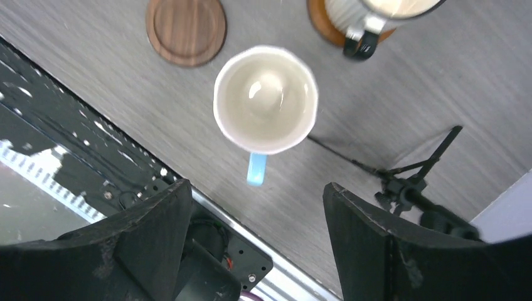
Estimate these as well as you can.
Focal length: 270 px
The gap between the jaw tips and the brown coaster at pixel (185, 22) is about 9.3 inches.
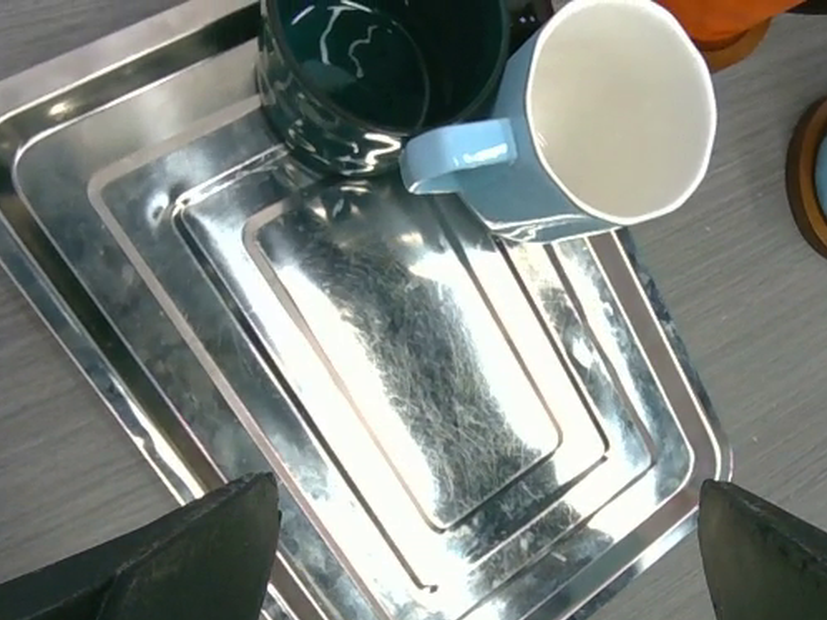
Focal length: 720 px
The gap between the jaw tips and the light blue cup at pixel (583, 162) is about 7.8 inches.
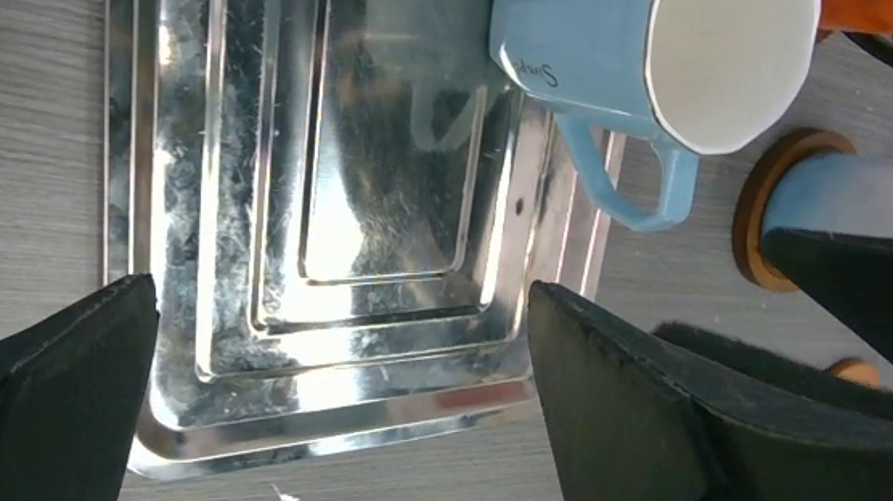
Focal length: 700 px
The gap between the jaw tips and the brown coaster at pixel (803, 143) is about 15.8 inches.
